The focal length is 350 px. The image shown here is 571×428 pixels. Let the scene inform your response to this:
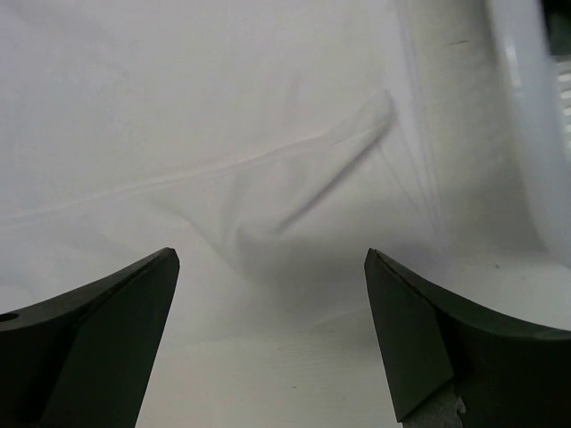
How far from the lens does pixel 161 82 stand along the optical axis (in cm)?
24.4

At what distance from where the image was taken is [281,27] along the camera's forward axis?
0.223 metres

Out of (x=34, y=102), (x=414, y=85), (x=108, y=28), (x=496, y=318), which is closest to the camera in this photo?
(x=496, y=318)

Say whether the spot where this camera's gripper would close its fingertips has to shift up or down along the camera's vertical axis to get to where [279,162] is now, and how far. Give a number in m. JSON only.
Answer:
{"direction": "up", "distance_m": 0.055}

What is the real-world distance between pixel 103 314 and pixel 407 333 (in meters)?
0.083

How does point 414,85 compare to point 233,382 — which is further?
point 233,382

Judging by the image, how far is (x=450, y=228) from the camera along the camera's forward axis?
0.722 ft

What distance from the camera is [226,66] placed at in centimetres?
23.4

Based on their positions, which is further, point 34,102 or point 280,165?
point 34,102

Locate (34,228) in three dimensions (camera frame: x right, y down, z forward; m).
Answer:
(-0.207, 0.008, 0.284)

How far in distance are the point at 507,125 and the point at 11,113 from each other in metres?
0.355

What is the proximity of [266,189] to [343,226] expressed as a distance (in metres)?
0.058

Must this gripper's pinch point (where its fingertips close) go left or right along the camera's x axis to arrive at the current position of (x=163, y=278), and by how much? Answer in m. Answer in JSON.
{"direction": "left", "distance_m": 0.040}

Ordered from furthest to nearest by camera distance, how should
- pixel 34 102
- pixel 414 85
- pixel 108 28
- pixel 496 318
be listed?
pixel 34 102 > pixel 108 28 > pixel 414 85 > pixel 496 318

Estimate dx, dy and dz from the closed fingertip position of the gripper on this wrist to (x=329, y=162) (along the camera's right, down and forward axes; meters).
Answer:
(0.035, -0.054, 0.080)

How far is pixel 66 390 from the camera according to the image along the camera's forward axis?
74mm

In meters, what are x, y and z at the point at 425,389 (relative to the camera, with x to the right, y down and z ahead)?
(0.035, 0.043, 0.088)

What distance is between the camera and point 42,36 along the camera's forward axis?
25.7 cm

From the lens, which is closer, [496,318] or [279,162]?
[496,318]

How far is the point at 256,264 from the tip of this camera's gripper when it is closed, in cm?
10.3

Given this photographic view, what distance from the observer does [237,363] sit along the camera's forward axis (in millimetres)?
264

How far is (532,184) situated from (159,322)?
0.218 meters

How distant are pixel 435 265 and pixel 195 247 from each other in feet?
0.547

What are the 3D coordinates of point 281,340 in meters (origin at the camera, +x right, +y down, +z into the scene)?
(-0.003, 0.088, 0.254)

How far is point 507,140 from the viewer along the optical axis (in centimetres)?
20.6

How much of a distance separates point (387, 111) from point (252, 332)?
0.179m

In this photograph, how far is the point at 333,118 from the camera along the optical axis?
224mm
